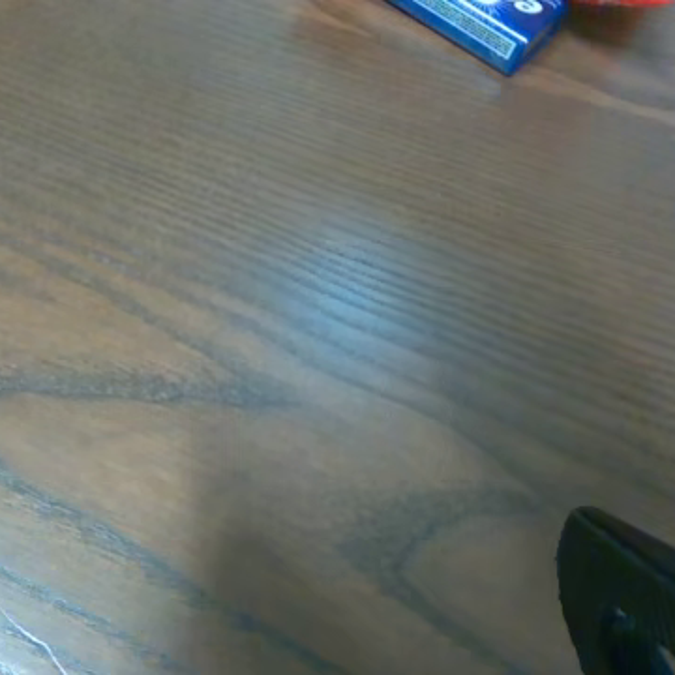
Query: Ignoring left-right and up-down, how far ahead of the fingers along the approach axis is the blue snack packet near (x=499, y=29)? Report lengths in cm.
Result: Moving straight along its axis, the tool tip reaches the level of the blue snack packet near (x=499, y=29) after 21.6 centimetres.
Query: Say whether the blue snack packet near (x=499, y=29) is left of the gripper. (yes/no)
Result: no
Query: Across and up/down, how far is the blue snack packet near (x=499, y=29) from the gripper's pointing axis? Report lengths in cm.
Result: In gripper coordinates, pointing the fingers straight at the blue snack packet near (x=499, y=29) calls for a shift of 10.2 centimetres to the right and 8.3 centimetres up.
